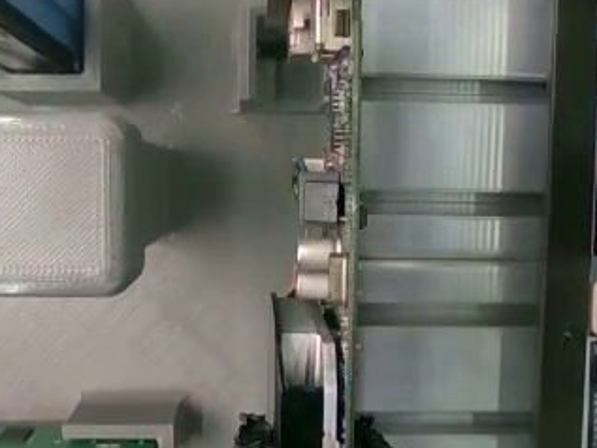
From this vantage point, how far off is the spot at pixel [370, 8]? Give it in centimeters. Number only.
26.0

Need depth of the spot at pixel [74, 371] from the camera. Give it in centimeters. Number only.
25.6

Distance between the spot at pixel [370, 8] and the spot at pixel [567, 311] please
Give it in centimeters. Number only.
12.4

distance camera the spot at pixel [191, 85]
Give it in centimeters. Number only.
25.3

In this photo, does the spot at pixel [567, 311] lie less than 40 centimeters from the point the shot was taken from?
yes

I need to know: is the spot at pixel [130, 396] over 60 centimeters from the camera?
no

